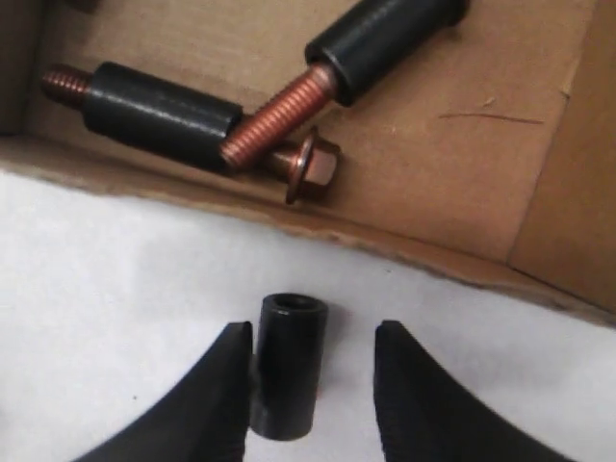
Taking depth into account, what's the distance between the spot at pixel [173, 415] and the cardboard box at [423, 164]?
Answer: Approximately 3.8 in.
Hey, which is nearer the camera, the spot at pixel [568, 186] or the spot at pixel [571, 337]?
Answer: The spot at pixel [568, 186].
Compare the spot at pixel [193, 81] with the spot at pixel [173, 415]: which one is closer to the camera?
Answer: The spot at pixel [173, 415].
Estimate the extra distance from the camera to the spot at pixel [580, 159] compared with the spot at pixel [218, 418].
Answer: Approximately 2.0 in.
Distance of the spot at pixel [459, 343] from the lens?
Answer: Approximately 5.9 in.
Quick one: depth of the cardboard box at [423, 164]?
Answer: Approximately 5.5 in.
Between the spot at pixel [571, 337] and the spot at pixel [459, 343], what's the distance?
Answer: Approximately 1.4 in.
